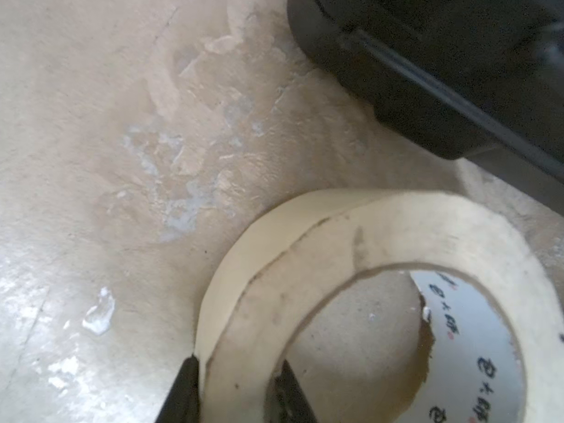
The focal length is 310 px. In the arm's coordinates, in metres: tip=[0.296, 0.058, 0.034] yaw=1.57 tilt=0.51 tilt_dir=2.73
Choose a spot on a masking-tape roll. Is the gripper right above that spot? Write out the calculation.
Masking-tape roll: at (485, 422)
Spot straight below the gripper: (238, 376)
Offset right in the image ≈ 0.078 m
Offset up in the image ≈ -0.016 m
Image right, in the arm's axes = (cos(yaw), sin(yaw)) = (cos(1.57), sin(1.57)) = (0.001, 1.000)
Image up, in the arm's axes = (-sin(yaw), cos(yaw)) = (-1.000, 0.001)
Move = offset right × image right + offset up × image up = 0.078 × (0.001, 1.000) + (-0.016) × (-1.000, 0.001) = (0.016, 0.078) m
Target = tip + move = (0.296, 0.058) + (0.016, 0.078) = (0.312, 0.136) m
Distance to move = √(0.016² + 0.078²) = 0.080 m
Lined up (within 0.02 m)? 0.080 ≥ 0.02, so no
